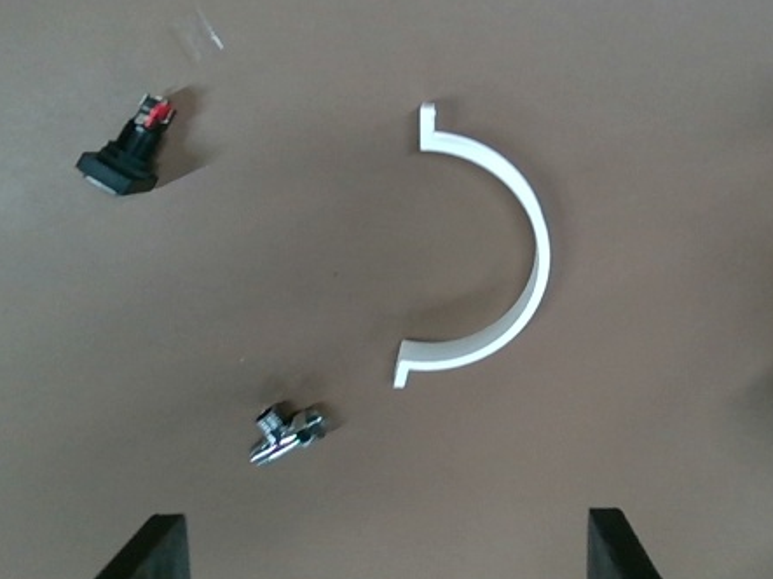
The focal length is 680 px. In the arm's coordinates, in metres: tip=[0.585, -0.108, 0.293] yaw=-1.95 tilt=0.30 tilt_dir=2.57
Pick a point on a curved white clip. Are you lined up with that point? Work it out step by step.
Curved white clip: at (461, 351)
Spot straight below the gripper: (445, 196)
Gap right in the image ≈ 0.011 m
Gap up in the image ≈ -0.103 m
Image right, in the arm's axes = (cos(yaw), sin(yaw)) = (cos(-1.95), sin(-1.95)) = (-0.370, -0.929)
Image up, in the arm's axes = (-sin(yaw), cos(yaw)) = (0.929, -0.370)
Move = gap right × image right + gap up × image up = 0.011 × (-0.370, -0.929) + (-0.103) × (0.929, -0.370) = (-0.100, 0.028) m
New position = tip + move = (0.585, -0.108) + (-0.100, 0.028) = (0.485, -0.080) m
Distance to move = √((-0.100)² + 0.028²) = 0.104 m
Lined up (within 0.02 m)? 0.104 ≥ 0.02, so no
